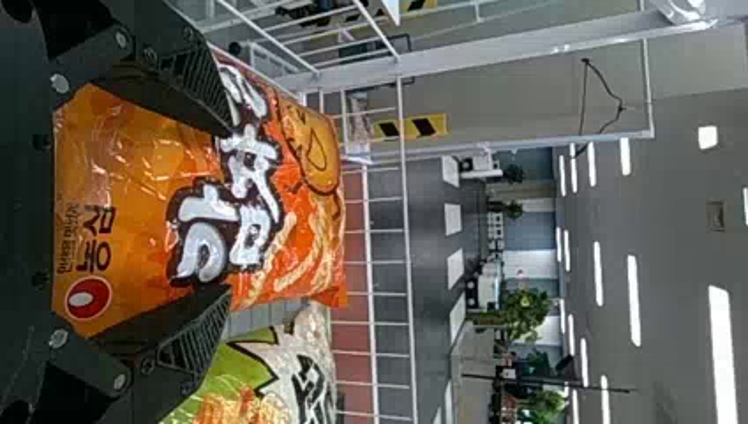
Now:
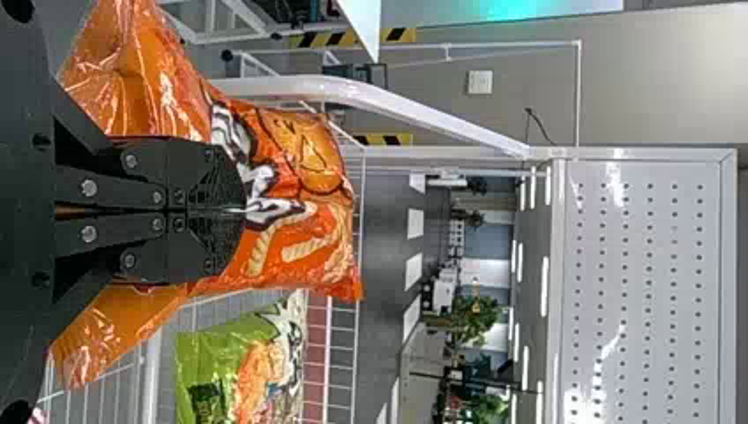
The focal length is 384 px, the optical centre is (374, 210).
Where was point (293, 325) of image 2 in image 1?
[305, 362]
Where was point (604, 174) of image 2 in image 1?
out of view
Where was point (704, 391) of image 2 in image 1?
out of view
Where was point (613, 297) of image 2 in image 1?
out of view
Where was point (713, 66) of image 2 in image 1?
out of view
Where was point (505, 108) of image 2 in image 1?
[550, 71]
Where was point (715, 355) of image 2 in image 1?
out of view
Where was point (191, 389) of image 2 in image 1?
out of view
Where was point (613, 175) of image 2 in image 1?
out of view
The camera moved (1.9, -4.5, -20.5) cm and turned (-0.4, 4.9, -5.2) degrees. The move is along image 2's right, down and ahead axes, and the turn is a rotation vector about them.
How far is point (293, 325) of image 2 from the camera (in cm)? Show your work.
In image 1: (305, 362)
Lens distortion: small
With the camera's turn undone = (305, 362) rotated by (0.4, -4.9, 5.2) degrees = (257, 354)
Disparity in x = 257 - 293 = -36 px
Pixels from centre = 257 - 374 = -117 px
Depth = (focal length * move right - pixels from centre * move ahead) / disparity = (384 * 1.9 - (-117) * (-20.5)) / (-36) = (729.6 - 2398.5) / (-36) = -1668.9 / (-36) = 46.4 cm
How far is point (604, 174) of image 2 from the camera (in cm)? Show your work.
In image 1: out of view, so can't triangulate
Depth ≈ 45.8 cm
